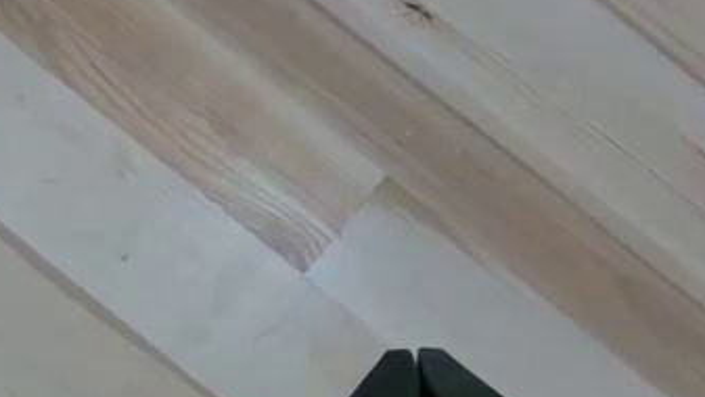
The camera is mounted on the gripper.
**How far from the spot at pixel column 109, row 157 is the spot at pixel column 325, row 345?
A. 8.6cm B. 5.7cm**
A

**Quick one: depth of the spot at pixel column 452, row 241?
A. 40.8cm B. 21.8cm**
B

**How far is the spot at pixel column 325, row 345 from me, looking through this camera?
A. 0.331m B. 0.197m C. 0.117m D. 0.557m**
B

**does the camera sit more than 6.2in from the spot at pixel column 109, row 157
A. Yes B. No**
A

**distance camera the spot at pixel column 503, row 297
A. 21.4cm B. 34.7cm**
A

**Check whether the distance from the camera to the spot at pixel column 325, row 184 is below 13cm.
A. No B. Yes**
A

